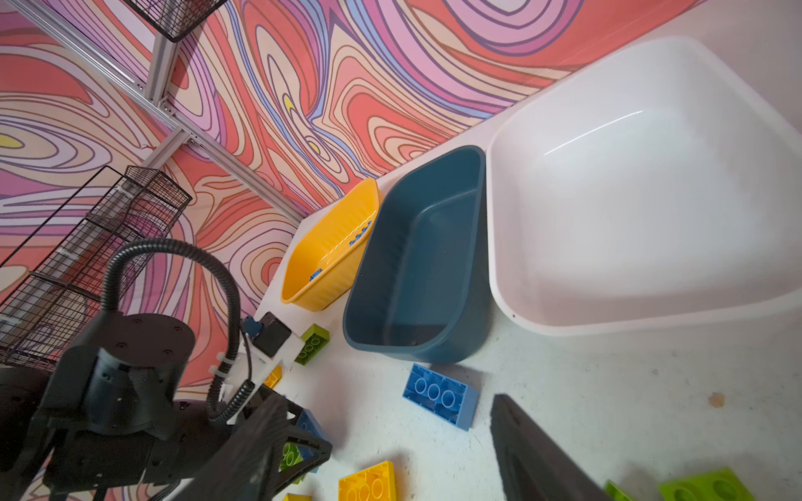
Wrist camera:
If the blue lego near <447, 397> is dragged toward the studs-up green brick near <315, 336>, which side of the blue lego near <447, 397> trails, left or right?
Right.
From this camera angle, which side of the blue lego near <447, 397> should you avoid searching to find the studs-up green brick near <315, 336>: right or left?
Right.
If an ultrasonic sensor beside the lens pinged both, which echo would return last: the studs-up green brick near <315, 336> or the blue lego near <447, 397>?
The studs-up green brick.
